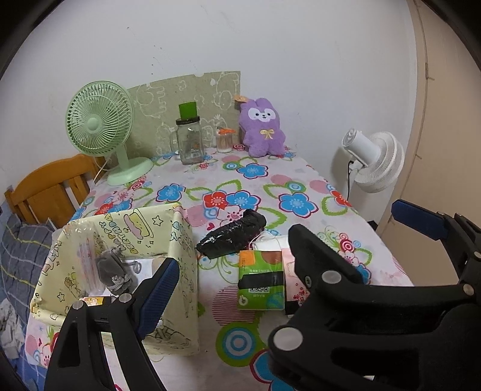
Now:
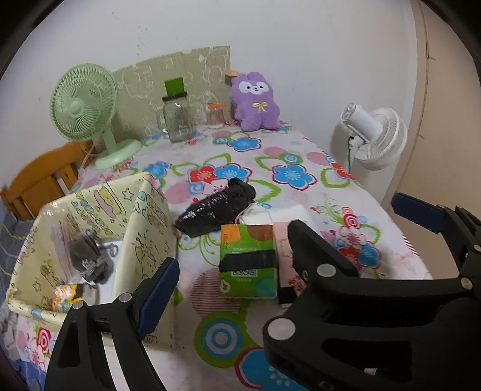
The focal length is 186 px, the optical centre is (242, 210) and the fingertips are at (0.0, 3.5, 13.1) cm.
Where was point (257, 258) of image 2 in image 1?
[269, 278]
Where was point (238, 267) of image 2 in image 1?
[254, 285]
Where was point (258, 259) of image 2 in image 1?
[270, 278]
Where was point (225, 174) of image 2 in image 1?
[237, 201]
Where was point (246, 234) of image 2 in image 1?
[260, 259]
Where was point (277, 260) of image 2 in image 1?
[284, 280]
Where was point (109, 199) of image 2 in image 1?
[138, 223]
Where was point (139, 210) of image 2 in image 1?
[176, 238]
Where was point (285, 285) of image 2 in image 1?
[291, 299]
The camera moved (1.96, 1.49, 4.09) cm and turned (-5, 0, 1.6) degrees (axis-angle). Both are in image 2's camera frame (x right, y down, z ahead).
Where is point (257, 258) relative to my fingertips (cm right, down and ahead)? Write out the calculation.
In image 1: (269, 278)
Lens distortion: too large to triangulate
Depth ≈ 16.9 cm
Right of the camera = (x - centre x) · depth / focal length = (257 - 242) · 16.9 / 186 = 1.4 cm
Down from the camera = (y - centre y) · depth / focal length = (258 - 210) · 16.9 / 186 = 4.4 cm
Offset = (right, down, depth) - fingertips = (1.4, 4.4, 16.9) - (0.0, 3.5, 13.1) = (1.4, 0.9, 3.8) cm
Is that point where the fingertips would close? no
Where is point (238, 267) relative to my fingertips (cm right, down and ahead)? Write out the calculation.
In image 1: (254, 285)
Lens distortion: too large to triangulate
Depth ≈ 16.6 cm
Right of the camera ≈ -0.4 cm
Down from the camera ≈ 5.3 cm
Offset = (right, down, depth) - fingertips = (-0.4, 5.3, 16.6) - (0.0, 3.5, 13.1) = (-0.4, 1.8, 3.5) cm
Is that point where the fingertips would close? no
